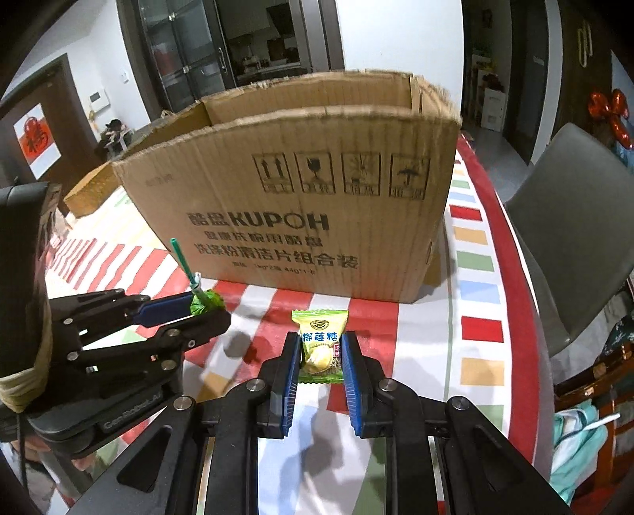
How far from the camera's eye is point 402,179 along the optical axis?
10.0 cm

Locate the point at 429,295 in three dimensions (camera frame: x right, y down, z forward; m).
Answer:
(0.093, 0.020, 0.194)

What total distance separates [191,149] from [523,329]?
27.8cm

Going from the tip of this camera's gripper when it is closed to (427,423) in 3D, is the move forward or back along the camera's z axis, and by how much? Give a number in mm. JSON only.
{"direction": "back", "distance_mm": 68}

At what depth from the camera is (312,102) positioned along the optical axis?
0.198 meters

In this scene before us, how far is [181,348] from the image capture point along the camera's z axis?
10.9 centimetres

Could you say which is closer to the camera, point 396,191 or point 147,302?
point 396,191

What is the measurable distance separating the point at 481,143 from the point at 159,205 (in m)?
2.946

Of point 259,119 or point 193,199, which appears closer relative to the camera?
point 259,119

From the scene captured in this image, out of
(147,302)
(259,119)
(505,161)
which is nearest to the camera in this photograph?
(259,119)

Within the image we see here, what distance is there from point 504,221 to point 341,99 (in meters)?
0.235

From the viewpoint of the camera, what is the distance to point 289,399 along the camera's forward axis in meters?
0.076

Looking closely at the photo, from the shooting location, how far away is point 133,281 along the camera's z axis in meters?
0.258

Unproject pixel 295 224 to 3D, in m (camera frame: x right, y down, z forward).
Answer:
(-0.015, -0.028, 0.141)

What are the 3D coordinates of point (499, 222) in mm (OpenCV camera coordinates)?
(216, -60, 234)

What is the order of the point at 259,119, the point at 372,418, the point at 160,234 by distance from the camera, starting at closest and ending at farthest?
the point at 372,418, the point at 259,119, the point at 160,234

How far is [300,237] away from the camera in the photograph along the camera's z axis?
151mm

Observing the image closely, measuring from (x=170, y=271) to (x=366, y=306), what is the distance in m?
0.229

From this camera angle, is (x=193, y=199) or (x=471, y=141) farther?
(x=471, y=141)

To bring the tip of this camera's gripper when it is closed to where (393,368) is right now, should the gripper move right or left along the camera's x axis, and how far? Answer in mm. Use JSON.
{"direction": "right", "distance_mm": 51}

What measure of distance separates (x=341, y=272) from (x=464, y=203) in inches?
8.17

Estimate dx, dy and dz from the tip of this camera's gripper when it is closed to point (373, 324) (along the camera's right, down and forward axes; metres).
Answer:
(0.040, 0.004, 0.057)

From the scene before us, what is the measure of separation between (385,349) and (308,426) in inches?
3.16

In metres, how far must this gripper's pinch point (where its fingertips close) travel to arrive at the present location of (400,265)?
0.068

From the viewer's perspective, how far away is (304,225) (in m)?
0.140

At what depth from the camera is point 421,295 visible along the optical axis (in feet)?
0.639

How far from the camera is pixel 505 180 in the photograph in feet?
4.931
